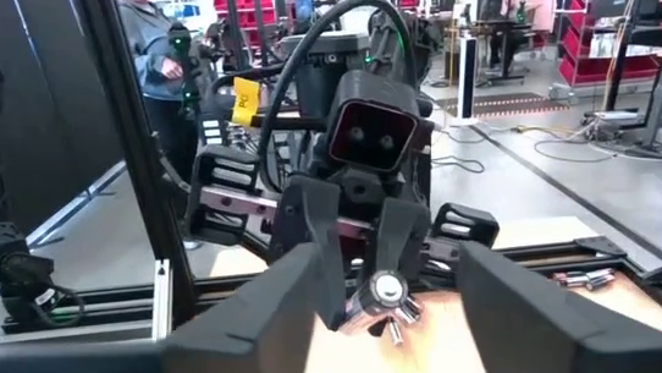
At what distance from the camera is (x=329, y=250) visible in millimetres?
188

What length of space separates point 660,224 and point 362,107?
9.771ft

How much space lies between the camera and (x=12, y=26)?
2.705 meters

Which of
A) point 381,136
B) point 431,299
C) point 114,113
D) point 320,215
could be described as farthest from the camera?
point 431,299

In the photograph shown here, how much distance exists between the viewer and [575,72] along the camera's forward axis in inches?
184.77

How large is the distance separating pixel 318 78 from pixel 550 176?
3.392 m

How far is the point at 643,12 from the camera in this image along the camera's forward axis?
138.35 inches

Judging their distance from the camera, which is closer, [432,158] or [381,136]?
[381,136]

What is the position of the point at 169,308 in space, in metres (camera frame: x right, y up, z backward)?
(-0.237, -0.180, -0.588)

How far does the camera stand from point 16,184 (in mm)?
2711

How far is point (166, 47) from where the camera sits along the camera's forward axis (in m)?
1.943

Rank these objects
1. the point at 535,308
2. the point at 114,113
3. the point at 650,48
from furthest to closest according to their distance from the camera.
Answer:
1. the point at 650,48
2. the point at 114,113
3. the point at 535,308

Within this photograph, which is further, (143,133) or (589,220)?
(589,220)

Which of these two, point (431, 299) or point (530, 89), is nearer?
point (431, 299)

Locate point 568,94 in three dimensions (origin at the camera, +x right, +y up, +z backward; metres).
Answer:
(3.103, 1.196, -5.029)

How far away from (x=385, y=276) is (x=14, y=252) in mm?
692

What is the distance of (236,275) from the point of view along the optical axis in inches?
27.64

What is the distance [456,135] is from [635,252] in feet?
7.928

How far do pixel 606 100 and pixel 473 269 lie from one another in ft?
15.571

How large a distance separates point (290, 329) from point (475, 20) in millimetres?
5619

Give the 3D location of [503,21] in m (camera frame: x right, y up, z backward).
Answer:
(2.265, 2.157, -5.108)

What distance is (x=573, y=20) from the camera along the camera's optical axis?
4.641 metres

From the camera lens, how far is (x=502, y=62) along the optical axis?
5.352 meters
